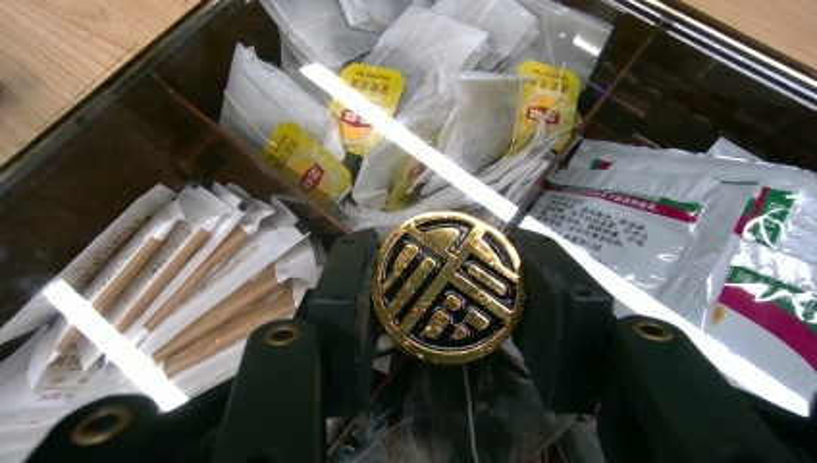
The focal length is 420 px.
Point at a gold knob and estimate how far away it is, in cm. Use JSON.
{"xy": [448, 286], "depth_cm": 8.5}
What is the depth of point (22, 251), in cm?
13.1
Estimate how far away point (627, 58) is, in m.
0.156
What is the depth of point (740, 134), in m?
0.153
